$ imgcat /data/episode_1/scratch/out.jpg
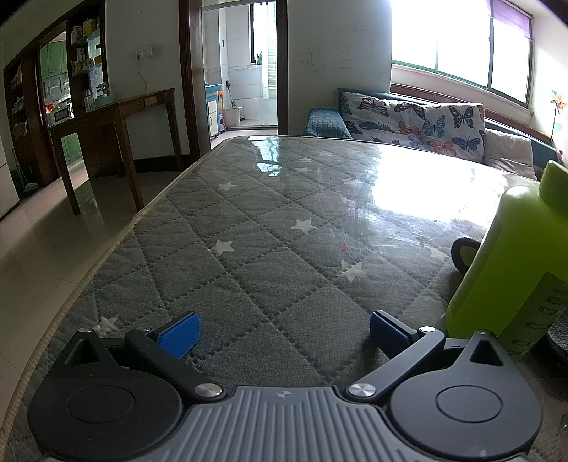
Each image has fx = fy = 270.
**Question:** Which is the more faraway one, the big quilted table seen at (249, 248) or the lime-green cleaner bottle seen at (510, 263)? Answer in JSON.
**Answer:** {"result": "big quilted table"}

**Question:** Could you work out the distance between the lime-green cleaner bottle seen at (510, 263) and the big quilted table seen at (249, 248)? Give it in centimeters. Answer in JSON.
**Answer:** {"result_cm": 18.2}

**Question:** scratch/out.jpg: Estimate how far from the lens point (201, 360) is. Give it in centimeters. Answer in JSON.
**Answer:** {"result_cm": 13.3}

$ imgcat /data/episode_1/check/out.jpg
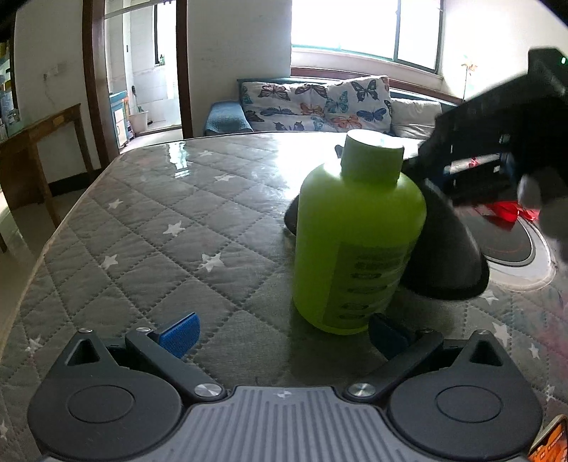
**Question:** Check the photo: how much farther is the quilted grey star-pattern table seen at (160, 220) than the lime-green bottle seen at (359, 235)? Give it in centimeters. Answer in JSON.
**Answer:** {"result_cm": 15.4}

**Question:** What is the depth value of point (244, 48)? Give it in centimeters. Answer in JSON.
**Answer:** {"result_cm": 149.0}

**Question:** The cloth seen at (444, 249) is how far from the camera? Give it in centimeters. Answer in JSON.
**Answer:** {"result_cm": 14.4}

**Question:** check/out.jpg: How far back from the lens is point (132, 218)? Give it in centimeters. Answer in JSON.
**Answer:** {"result_cm": 26.6}

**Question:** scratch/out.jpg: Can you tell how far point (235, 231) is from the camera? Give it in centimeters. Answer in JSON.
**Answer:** {"result_cm": 23.1}

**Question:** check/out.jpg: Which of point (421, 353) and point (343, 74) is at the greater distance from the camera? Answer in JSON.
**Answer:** {"result": "point (343, 74)"}

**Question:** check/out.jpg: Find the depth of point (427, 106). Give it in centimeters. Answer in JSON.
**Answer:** {"result_cm": 174.9}

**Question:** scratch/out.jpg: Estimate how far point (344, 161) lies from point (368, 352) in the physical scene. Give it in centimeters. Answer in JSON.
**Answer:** {"result_cm": 31.6}

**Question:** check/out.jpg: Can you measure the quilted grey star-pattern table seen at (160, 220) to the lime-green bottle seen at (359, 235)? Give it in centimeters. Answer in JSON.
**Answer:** {"result_cm": 22.8}

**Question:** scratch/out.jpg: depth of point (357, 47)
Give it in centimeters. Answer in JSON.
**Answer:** {"result_cm": 143.9}

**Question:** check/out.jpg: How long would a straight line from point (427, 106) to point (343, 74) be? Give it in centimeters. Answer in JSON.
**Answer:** {"result_cm": 80.0}

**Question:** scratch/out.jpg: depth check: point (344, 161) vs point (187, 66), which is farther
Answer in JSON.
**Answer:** {"result": "point (187, 66)"}

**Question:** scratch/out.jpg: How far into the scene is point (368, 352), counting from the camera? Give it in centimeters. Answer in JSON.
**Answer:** {"result_cm": 13.7}

